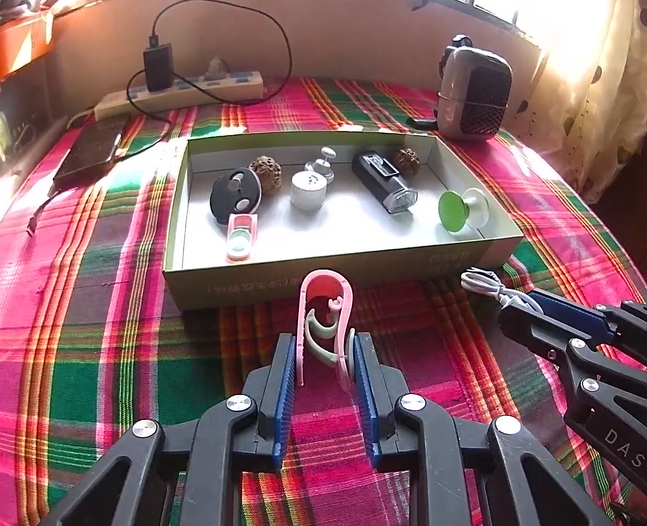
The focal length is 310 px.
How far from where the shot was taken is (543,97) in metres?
0.564

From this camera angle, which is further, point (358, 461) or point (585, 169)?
point (585, 169)

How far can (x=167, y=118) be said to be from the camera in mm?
342

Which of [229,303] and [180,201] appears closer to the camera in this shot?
[229,303]

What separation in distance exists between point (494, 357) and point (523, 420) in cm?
4.6

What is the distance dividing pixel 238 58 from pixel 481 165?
421 millimetres

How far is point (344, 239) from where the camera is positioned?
22.1 centimetres

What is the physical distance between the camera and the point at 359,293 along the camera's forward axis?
7.54 inches

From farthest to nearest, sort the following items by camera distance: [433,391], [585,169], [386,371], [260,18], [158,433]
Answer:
[585,169] → [260,18] → [433,391] → [386,371] → [158,433]

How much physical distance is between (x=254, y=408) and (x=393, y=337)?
4.52 inches

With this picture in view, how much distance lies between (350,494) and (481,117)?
42.8 centimetres

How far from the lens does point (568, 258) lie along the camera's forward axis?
246 mm

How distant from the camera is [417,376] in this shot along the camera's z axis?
6.28 inches

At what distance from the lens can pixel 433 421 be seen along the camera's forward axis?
70 mm

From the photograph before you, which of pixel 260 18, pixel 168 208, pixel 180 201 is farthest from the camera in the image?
pixel 260 18

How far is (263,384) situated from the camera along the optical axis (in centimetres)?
8.9

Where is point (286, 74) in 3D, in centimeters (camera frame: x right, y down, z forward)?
(-6.6, -33.6, 48.4)

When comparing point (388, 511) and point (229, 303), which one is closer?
point (388, 511)

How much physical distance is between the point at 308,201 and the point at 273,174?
33 millimetres

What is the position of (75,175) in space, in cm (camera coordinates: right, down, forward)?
(-24.8, -8.7, 23.2)

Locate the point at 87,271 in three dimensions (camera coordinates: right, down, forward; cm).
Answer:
(-16.9, 0.6, 17.7)

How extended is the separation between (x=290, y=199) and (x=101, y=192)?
7.12 inches

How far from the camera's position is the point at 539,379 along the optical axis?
0.161 meters
